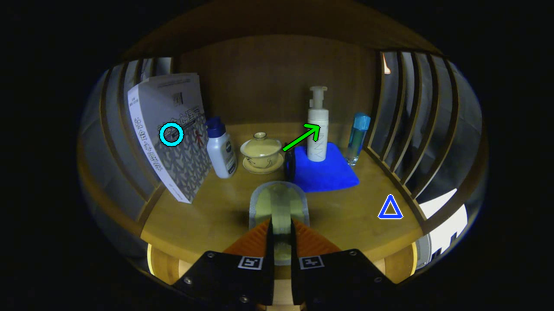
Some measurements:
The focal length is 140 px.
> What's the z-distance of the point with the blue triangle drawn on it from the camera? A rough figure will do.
197 mm
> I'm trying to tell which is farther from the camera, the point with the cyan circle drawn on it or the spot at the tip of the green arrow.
The spot at the tip of the green arrow
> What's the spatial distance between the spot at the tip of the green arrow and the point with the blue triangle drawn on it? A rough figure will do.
232 mm
